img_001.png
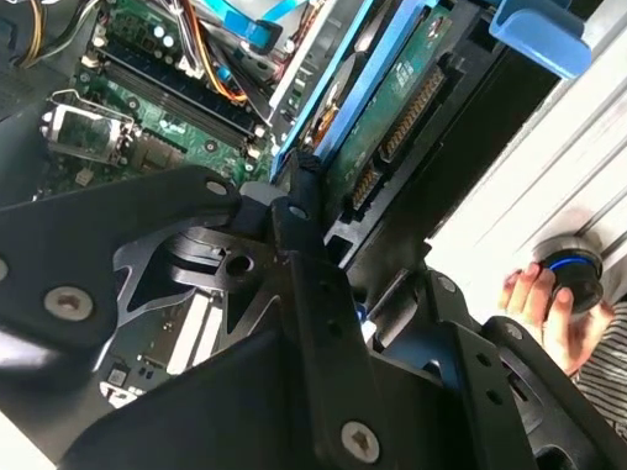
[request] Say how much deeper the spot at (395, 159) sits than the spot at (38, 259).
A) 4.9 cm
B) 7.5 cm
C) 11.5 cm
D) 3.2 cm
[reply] A) 4.9 cm
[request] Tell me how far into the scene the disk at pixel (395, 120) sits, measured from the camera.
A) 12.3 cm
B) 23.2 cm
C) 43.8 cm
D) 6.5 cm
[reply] A) 12.3 cm
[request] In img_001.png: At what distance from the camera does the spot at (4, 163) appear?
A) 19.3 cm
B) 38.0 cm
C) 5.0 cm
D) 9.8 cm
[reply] B) 38.0 cm
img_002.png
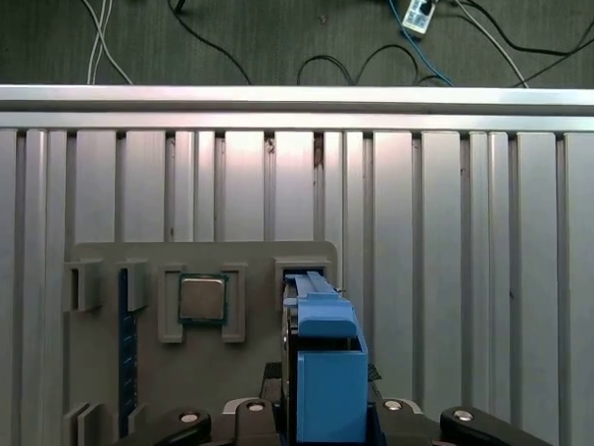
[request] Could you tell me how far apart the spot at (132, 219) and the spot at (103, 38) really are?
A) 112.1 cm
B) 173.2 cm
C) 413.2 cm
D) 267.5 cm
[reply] A) 112.1 cm
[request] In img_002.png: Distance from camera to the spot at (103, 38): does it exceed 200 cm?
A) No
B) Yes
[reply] A) No
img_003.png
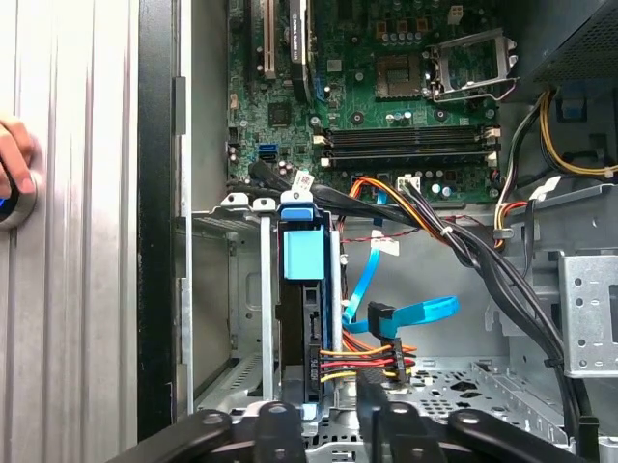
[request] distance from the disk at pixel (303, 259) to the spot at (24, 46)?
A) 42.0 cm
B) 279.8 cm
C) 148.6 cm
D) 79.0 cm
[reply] A) 42.0 cm
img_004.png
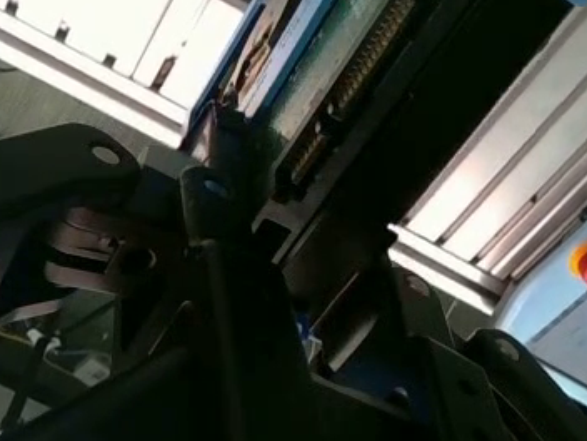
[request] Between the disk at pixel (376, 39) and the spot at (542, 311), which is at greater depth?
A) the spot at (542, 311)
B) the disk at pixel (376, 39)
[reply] A) the spot at (542, 311)
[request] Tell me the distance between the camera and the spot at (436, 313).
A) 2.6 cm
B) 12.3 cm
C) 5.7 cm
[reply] B) 12.3 cm
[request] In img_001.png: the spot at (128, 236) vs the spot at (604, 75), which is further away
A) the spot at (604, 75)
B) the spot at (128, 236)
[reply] A) the spot at (604, 75)
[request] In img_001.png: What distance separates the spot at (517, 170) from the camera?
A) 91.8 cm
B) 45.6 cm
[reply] B) 45.6 cm
